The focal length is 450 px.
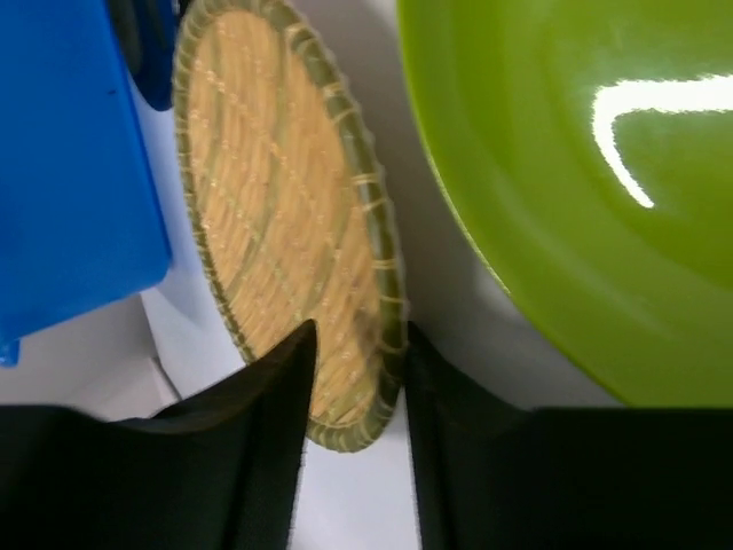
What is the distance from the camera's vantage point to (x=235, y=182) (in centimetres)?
20.8

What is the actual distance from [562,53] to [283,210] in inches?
5.03

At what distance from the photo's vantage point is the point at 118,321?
76.2 cm

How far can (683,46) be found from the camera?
2.50 inches

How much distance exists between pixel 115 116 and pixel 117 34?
0.100 meters

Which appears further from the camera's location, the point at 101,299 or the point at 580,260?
the point at 101,299

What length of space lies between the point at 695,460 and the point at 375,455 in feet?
0.583

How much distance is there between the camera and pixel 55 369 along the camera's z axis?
2.374 ft

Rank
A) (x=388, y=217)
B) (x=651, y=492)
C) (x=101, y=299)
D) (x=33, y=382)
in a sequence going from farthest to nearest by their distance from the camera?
(x=33, y=382), (x=101, y=299), (x=388, y=217), (x=651, y=492)

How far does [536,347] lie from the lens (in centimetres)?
10.8

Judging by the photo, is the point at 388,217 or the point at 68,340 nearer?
the point at 388,217

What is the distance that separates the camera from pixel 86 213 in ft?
1.180

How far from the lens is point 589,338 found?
0.081 m

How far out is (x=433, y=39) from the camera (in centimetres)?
9.0

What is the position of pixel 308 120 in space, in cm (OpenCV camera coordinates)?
(-2.1, -4.7, 13.9)

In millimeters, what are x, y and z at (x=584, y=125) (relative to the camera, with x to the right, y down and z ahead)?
(36, -25, 78)

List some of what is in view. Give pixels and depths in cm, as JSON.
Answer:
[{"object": "lime green plate", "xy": [573, 183], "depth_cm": 8.1}]

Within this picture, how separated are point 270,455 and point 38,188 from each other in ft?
1.164
